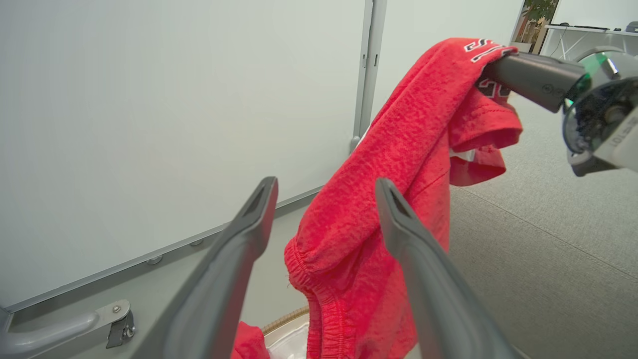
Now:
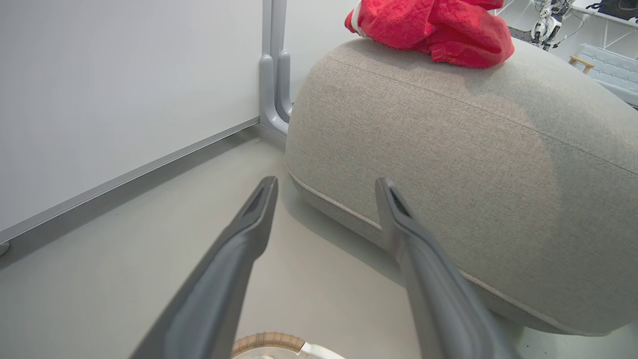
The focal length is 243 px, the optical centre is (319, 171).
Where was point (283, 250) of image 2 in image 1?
hidden
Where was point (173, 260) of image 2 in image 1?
[282, 265]
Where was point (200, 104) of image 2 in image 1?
[309, 170]
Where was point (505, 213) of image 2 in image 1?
[495, 271]
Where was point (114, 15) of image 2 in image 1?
[274, 128]
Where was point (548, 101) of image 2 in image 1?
[534, 195]
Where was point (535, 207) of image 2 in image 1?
[515, 270]
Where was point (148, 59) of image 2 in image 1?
[286, 147]
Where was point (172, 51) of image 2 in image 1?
[298, 141]
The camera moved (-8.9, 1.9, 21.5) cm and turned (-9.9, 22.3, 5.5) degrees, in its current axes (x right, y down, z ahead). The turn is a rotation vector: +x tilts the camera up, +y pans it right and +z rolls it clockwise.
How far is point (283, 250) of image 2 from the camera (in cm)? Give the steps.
Same point in image 1: hidden, so can't triangulate
Estimated depth ~ 45.2 cm
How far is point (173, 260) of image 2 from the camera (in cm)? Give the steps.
Same point in image 1: (282, 265)
Lens distortion: small
Corrected for the turn = (282, 265) rotated by (9.9, -22.3, -5.5) degrees = (187, 236)
Parallax in y = 236 - 260 = -24 px
Pixels from centre = 236 - 171 = 65 px
Depth = (focal length * move down - pixels from centre * move ahead) / parallax = (243 * 1.9 - 65 * 21.5) / (-24) = (461.7 - 1397.5) / (-24) = -935.8 / (-24) = 39.0 cm
